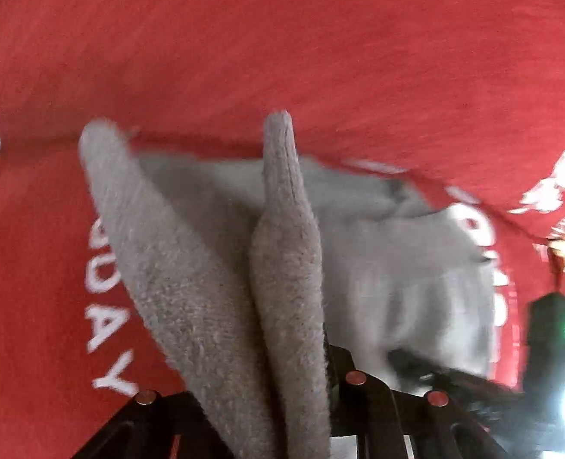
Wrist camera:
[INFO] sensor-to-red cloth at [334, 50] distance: 0.138 meters.
